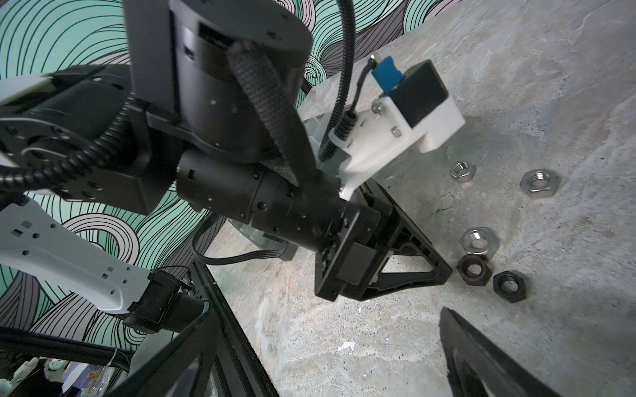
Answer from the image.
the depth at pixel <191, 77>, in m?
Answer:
~0.094 meters
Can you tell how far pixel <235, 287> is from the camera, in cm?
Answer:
~45.3 centimeters
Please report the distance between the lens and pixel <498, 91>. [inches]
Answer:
~10.8 inches
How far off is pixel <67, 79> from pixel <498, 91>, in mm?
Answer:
~389 millimeters
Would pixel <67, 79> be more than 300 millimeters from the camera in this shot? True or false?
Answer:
false
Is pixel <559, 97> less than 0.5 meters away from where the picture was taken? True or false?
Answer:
true
